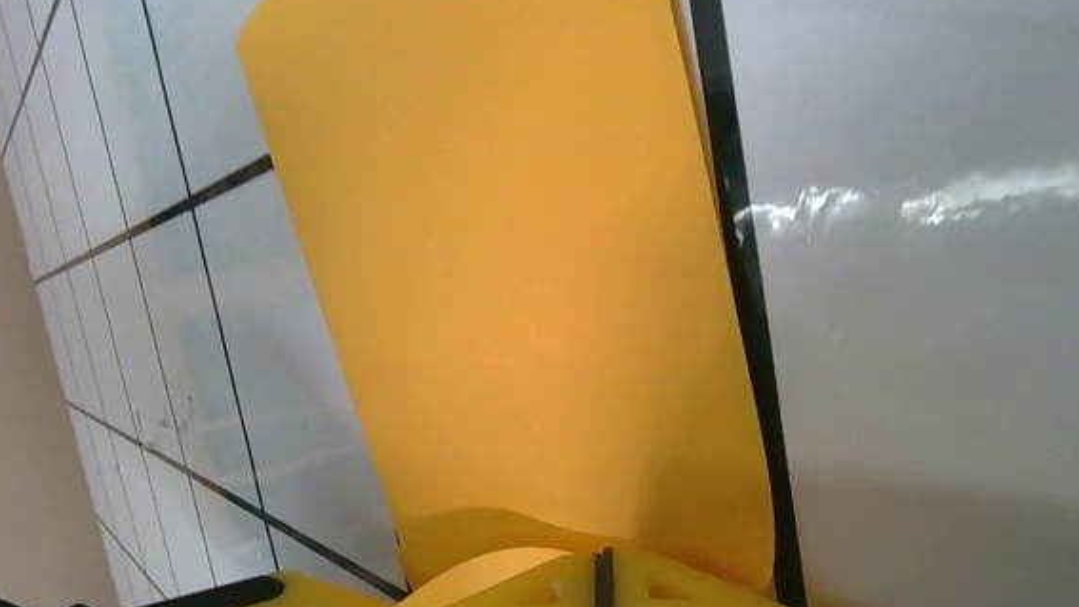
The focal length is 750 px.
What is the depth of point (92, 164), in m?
0.33
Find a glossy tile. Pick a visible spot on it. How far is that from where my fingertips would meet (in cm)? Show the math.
Where the fingertips would meet: pixel (605, 593), depth: about 9.3 cm
Glossy tile: pixel (168, 255), depth: about 25.8 cm
Ahead = object depth - fingertip depth = 25.8 - 9.3 = 16.5 cm
Right of the fingertips: about -14.8 cm
Down from the fingertips: about -5.5 cm
Total distance = sqrt(ahead^2 + right^2 + down^2) = sqrt(16.5^2 + (-14.8)^2 + (-5.5)^2) = 22.8 cm
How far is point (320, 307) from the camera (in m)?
0.17
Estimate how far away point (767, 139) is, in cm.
7.3
